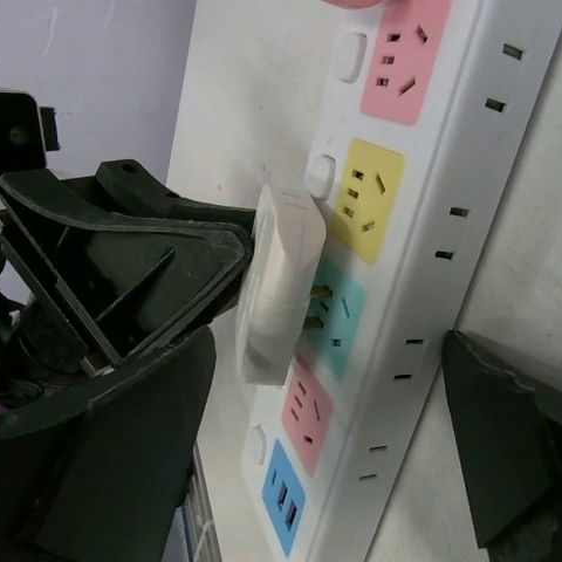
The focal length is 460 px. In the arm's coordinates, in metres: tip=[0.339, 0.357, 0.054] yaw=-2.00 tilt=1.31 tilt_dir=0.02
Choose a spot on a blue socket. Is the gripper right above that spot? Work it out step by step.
Blue socket: at (338, 314)
Where the gripper would land: (341, 339)
Error right in the image ≈ -0.001 m
Error up in the image ≈ 0.009 m
Image right, in the arm's axes = (cos(yaw), sin(yaw)) = (cos(-2.00), sin(-2.00)) = (-0.416, -0.909)
Image up, in the arm's axes = (-sin(yaw), cos(yaw)) = (0.909, -0.416)
Move = error right * image right + error up * image up = -0.001 * (-0.416, -0.909) + 0.009 * (0.909, -0.416) = (0.009, -0.003) m
Target = tip + move = (0.339, 0.357) + (0.009, -0.003) = (0.348, 0.354) m
Distance to move = sqrt(0.009^2 + (-0.003)^2) = 0.009 m
Lined up (within 0.02 m)? 0.009 < 0.02, so yes
